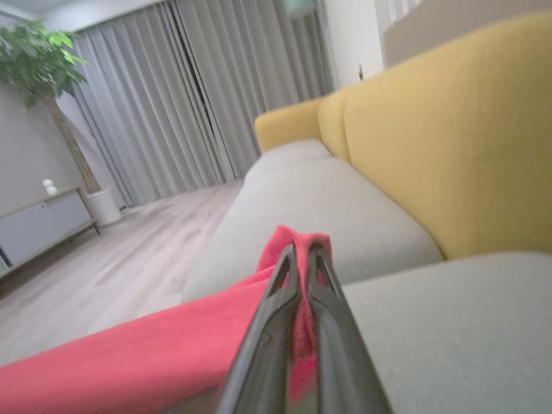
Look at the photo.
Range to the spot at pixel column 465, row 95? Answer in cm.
43.7 cm.
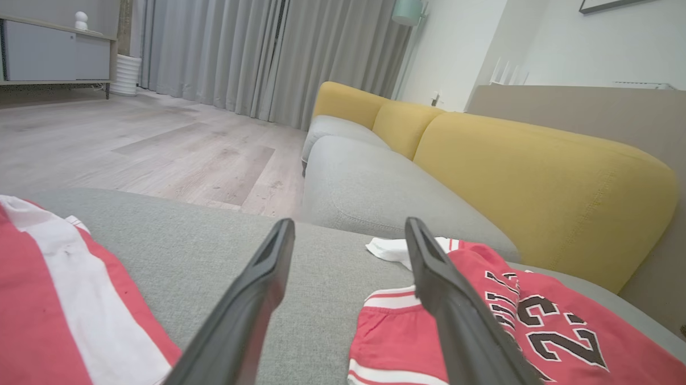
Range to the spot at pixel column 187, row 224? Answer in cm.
34.7 cm.
